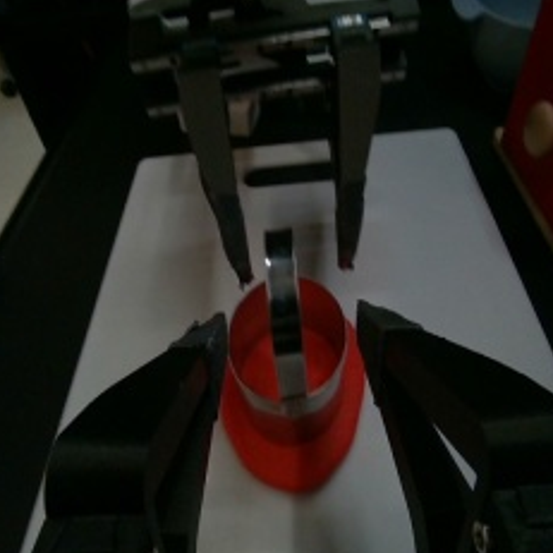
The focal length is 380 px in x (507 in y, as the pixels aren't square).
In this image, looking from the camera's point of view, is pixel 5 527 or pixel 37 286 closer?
pixel 5 527

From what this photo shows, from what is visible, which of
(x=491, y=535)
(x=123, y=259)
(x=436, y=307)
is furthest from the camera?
(x=123, y=259)

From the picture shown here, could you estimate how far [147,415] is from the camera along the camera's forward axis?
7.9 cm

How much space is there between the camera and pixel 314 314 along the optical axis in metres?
0.21

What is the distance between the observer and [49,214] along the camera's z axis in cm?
33.0

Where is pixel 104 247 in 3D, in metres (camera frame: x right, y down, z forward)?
(-0.138, -0.017, 0.297)

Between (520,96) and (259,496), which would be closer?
(259,496)

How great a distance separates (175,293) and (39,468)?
0.362 feet

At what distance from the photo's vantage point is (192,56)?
0.17 m

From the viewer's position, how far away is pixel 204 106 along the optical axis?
172 mm

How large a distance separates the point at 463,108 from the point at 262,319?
0.26m

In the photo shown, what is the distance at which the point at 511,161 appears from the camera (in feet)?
0.96

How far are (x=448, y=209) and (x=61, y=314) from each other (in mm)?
288

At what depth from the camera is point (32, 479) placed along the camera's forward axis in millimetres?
198

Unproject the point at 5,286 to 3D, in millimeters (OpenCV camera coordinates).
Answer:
(-210, 6, 285)

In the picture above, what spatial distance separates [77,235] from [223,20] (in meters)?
0.21

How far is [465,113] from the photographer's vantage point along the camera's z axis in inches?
13.63

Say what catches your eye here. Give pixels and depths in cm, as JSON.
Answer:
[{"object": "cutter", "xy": [293, 348], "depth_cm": 16.2}]
